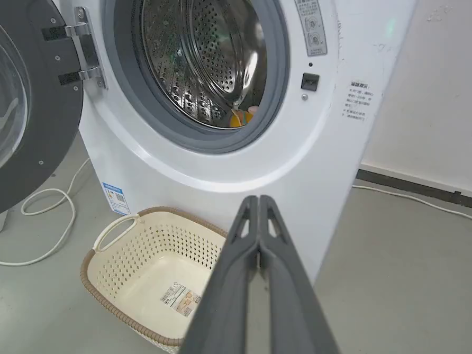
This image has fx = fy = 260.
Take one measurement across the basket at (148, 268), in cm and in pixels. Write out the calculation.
Physical size ≈ 26.1 cm
Edge pixels: (123, 321), (177, 209)
Size in the image = √((177 − 123)² + (321 − 209)²) = 124 px
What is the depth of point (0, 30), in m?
0.352
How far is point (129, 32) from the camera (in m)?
0.465
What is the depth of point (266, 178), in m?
0.478
